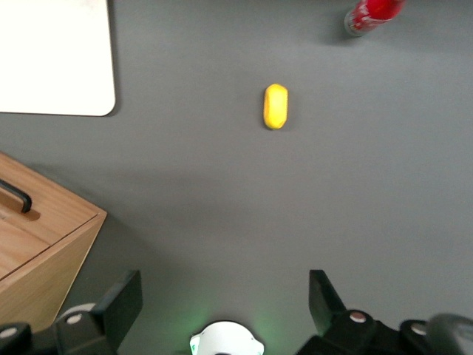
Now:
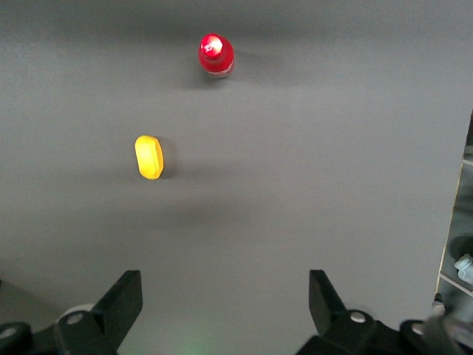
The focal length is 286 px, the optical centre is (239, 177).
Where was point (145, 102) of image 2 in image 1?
[280, 52]
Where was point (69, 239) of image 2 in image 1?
[180, 180]
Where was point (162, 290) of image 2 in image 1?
[258, 242]
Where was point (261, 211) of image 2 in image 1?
[370, 174]
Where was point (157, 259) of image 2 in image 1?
[259, 210]
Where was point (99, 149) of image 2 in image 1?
[226, 94]
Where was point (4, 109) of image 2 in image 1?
[146, 45]
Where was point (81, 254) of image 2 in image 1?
[188, 197]
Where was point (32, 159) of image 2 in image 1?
[160, 97]
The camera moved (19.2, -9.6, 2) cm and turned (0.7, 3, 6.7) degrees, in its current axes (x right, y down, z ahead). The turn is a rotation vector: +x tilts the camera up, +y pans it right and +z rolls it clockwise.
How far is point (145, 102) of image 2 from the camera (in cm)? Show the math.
Match in image 1: (280, 52)
Lens distortion: small
With the camera's turn undone = (280, 52) rotated by (-0.7, -3, -6.7) degrees = (250, 54)
Parallax in x = 250 - 145 = 105 px
Pixels from centre = 250 - 239 = 11 px
Depth = (focal length * move right - pixels from centre * move ahead) / parallax = (286 * 19.2 - 11 * 2) / 105 = (5491.2 - 22) / 105 = 5469.2 / 105 = 52.1 cm
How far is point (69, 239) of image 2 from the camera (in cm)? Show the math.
Match in image 1: (180, 180)
Lens distortion: small
With the camera's turn undone = (180, 180) rotated by (-0.7, -3, -6.7) degrees = (165, 191)
Parallax in x = 165 - 69 = 96 px
Pixels from centre = 165 - 239 = -74 px
Depth = (focal length * move right - pixels from centre * move ahead) / parallax = (286 * 19.2 - (-74) * 2) / 96 = (5491.2 - (-148)) / 96 = 5639.2 / 96 = 58.7 cm
